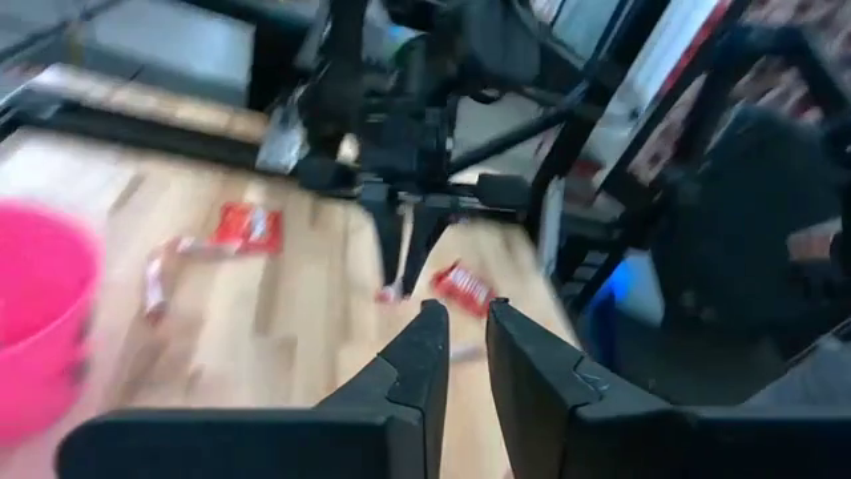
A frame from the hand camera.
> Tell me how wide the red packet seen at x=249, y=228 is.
2.8 inches
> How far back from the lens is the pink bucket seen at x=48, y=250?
12.6 inches
